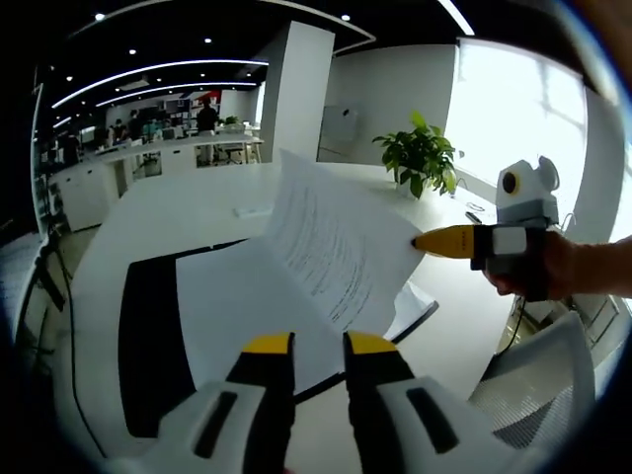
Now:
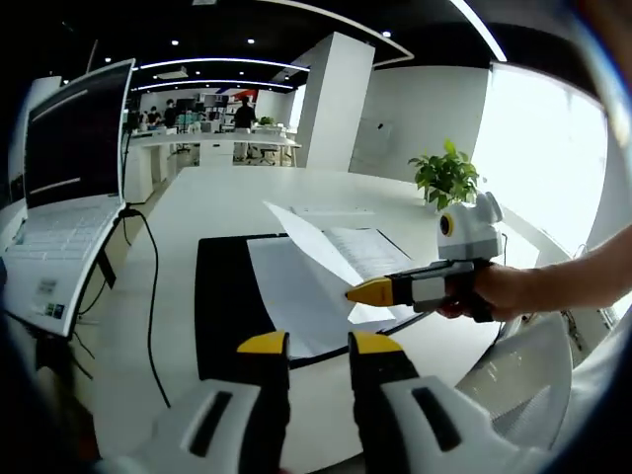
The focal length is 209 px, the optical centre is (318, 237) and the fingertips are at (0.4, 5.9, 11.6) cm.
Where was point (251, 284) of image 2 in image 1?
[173, 316]
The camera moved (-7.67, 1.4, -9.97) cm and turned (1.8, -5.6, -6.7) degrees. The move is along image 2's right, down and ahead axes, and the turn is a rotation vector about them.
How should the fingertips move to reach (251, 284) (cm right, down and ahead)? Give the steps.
In image 1: (173, 316)
Lens distortion: too large to triangulate
Depth by eye ≈ 33.8 cm
Right of the camera ≈ -11.5 cm
Down from the camera ≈ 8.1 cm
From the fingertips = (right, down, depth) - fingertips = (-11.5, 8.1, 33.8) - (0.4, 5.9, 11.6) = (-11.9, 2.2, 22.2) cm
Between the fingers? no
